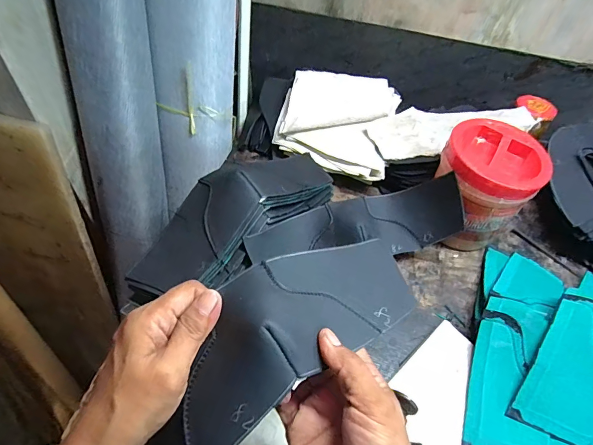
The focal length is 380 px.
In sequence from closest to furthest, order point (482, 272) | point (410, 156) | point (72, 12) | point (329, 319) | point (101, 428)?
point (101, 428) < point (329, 319) < point (72, 12) < point (482, 272) < point (410, 156)

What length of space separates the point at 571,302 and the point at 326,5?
0.57 m

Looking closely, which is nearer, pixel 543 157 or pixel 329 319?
pixel 329 319

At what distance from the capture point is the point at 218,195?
44.5cm

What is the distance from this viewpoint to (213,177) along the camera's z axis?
459 millimetres

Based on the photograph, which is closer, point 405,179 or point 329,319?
point 329,319

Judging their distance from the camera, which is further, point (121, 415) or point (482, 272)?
point (482, 272)

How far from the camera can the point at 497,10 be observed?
0.58 metres

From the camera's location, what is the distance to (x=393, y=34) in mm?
656

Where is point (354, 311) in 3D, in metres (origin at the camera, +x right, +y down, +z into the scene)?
(0.045, 0.068, 0.291)

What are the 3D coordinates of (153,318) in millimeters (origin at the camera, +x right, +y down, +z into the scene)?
(-89, 60, 236)

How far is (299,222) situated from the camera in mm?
490

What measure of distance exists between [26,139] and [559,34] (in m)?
0.78

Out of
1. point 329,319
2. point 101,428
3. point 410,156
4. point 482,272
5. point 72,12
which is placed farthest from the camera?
point 410,156

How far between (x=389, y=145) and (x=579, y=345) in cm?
33.9

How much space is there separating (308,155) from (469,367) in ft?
1.17

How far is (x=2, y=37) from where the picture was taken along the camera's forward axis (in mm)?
408

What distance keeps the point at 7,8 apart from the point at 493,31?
660mm

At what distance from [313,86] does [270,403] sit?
0.52 m

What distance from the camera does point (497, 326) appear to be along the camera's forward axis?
410mm

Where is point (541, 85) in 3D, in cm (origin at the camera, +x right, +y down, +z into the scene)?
(41.0, -22.9, 63.4)

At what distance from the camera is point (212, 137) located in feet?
1.91

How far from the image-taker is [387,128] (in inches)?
23.23
